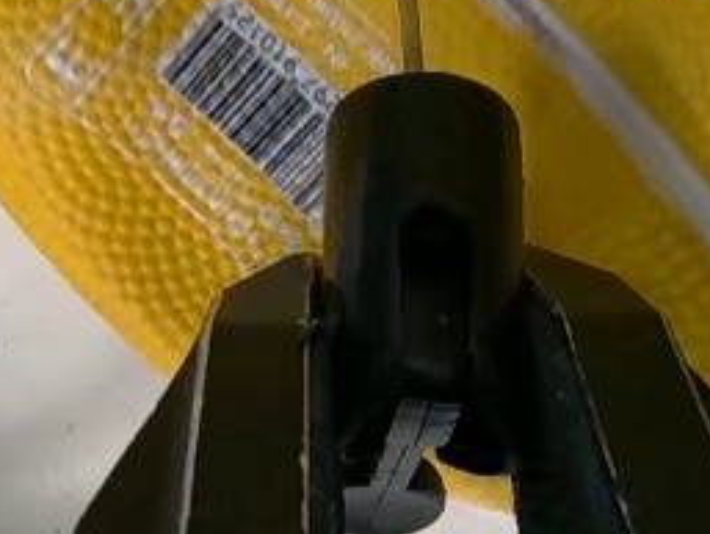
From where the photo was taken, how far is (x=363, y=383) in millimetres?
86

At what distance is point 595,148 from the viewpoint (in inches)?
4.45

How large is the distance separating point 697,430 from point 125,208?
0.239 feet

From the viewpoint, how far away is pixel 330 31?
0.121m

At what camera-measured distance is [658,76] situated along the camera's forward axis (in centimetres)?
10.8

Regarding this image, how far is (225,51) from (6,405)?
9.9 cm

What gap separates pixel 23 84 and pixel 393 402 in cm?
6.2

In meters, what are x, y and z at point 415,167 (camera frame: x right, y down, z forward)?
(0.005, -0.008, 0.086)

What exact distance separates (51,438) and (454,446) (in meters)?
0.120

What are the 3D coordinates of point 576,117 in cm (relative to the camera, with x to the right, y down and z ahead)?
(2.3, -1.6, 11.3)

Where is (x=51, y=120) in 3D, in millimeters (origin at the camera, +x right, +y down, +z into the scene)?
(-35, -17, 122)

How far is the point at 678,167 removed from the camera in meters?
0.109

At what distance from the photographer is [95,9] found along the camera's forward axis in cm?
11.9

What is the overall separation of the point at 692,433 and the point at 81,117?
7.7 centimetres

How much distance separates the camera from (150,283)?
0.126 meters

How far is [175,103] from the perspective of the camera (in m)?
0.123

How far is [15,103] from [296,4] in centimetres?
3.4

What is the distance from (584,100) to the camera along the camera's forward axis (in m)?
0.112
